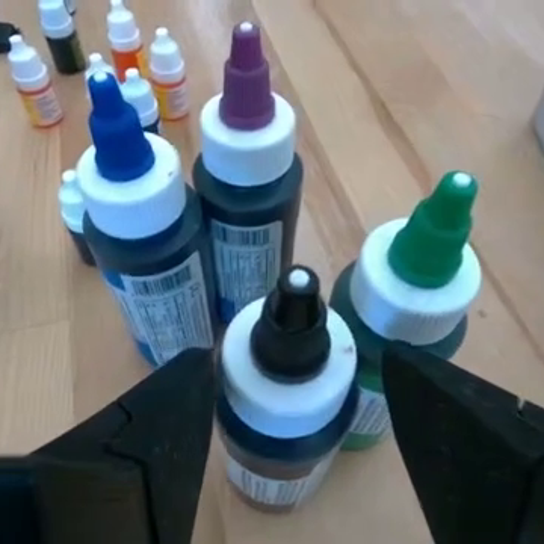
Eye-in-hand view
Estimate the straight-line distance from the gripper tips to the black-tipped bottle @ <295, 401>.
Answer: 0.7 inches
